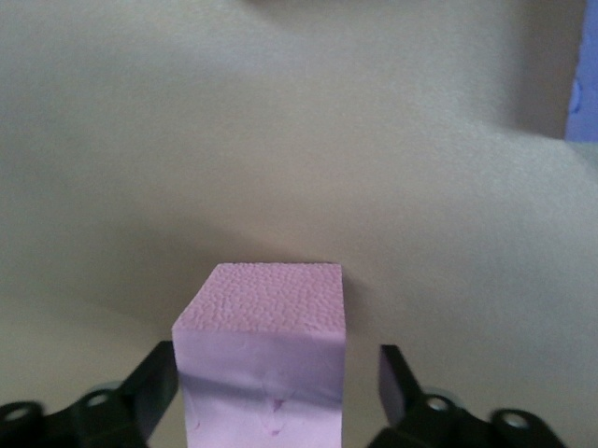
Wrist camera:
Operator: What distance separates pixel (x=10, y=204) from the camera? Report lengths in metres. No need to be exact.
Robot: 0.17 metres
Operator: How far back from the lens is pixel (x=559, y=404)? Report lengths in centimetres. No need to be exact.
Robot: 19 centimetres
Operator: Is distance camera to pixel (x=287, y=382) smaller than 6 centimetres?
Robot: no
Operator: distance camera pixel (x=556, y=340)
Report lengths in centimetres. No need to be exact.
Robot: 18 centimetres
